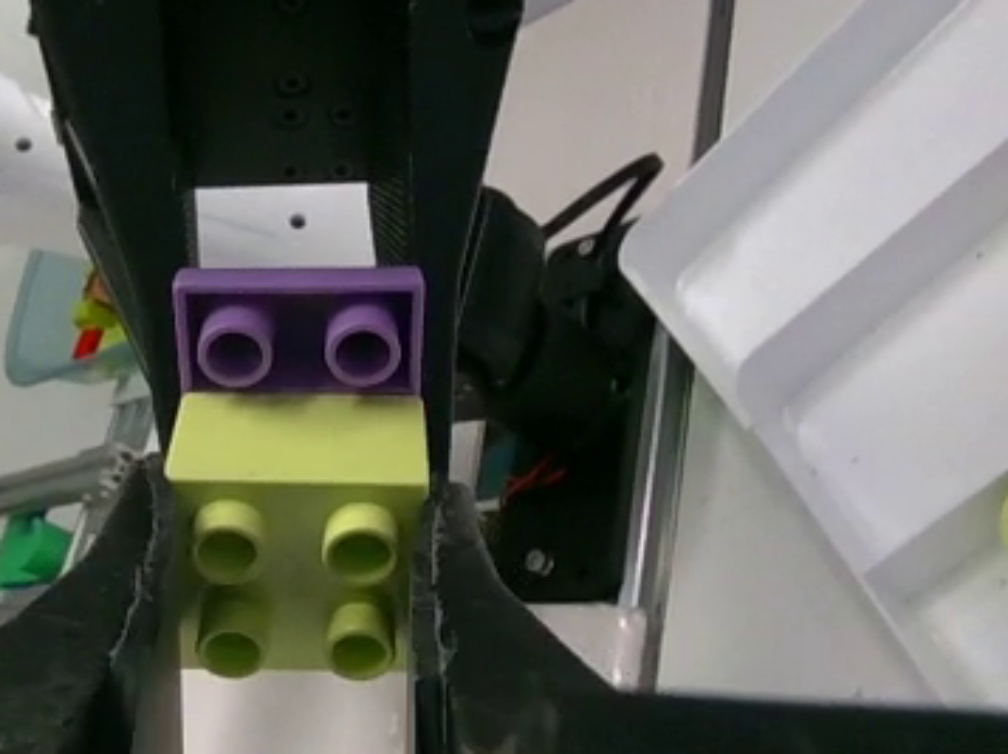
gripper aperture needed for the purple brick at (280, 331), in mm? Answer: Probably around 17mm.
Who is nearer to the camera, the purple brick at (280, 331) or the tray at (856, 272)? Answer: The purple brick, by the look of it.
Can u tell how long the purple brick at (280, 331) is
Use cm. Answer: 3.2cm or so.
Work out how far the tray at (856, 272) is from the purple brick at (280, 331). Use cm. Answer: roughly 35.2cm
